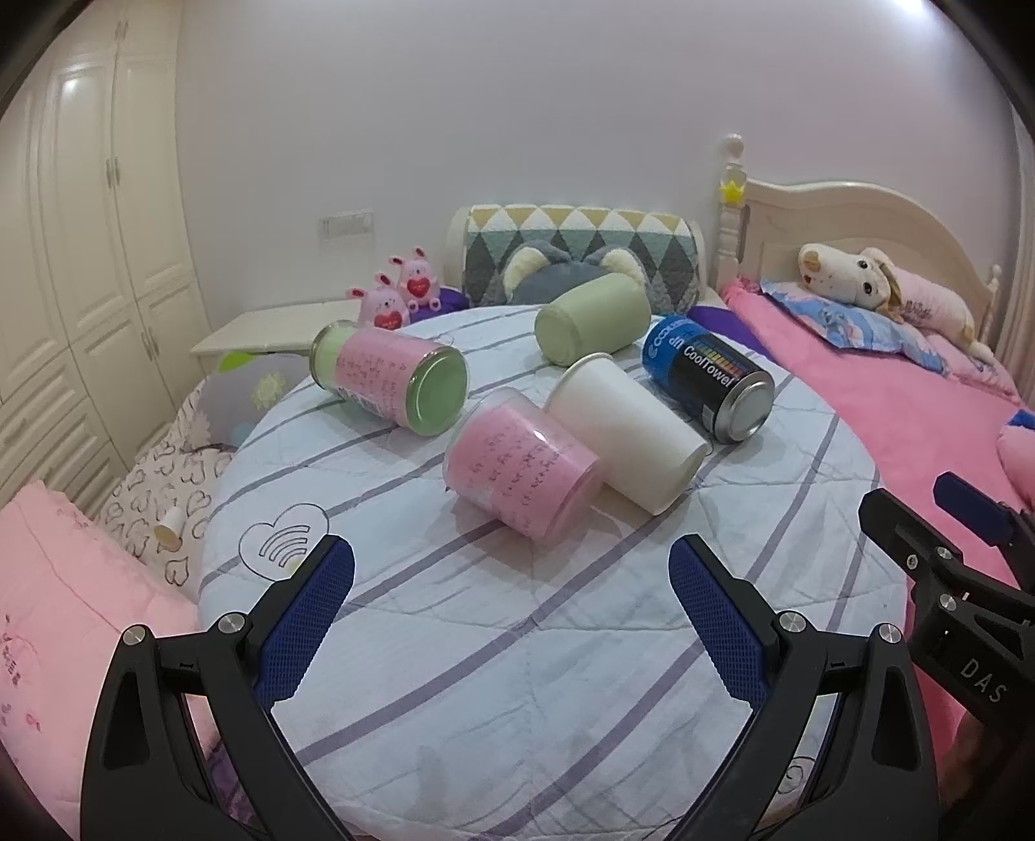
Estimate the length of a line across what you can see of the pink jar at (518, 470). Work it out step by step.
Actual size ≈ 6.0 cm
Edges: (491, 516), (551, 417)
Apparent size = √((551 - 491)² + (516 - 417)²) = 116 px
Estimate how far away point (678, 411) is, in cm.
31.0
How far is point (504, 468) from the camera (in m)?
0.192
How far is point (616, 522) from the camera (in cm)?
21.9
